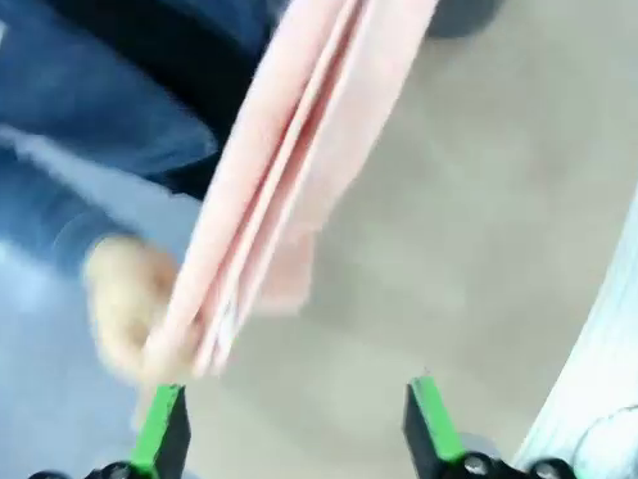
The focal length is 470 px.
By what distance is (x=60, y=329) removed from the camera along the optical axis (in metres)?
1.94

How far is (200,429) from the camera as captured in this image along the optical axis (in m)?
0.73

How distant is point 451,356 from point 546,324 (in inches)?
5.73

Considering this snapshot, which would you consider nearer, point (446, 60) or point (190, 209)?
point (446, 60)

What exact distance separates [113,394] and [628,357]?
1.90 m

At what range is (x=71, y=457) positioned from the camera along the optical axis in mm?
1871

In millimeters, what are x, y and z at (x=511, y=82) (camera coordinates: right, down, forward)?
(291, -239, 639)

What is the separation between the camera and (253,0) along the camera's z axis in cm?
62.3

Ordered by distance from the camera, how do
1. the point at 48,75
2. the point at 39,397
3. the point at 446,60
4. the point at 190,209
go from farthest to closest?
the point at 39,397 > the point at 190,209 > the point at 446,60 > the point at 48,75

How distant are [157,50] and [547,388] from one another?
0.69 metres

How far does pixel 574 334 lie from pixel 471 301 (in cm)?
16.1

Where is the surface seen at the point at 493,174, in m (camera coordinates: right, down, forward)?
(0.252, -0.096, 0.638)

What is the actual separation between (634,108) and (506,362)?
437 mm

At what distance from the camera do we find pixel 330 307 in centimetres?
68.7

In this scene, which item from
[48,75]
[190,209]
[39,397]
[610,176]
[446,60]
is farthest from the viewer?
[39,397]

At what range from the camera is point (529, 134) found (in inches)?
24.69

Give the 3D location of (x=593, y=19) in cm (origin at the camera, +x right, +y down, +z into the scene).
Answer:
(44.5, -36.1, 60.4)

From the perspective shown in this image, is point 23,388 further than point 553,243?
Yes

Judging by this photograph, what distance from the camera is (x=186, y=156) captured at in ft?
2.23

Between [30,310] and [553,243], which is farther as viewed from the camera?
[30,310]

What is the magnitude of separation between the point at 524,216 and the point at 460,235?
9.9cm

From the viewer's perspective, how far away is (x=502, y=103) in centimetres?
64.0

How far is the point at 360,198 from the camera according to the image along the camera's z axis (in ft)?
2.26
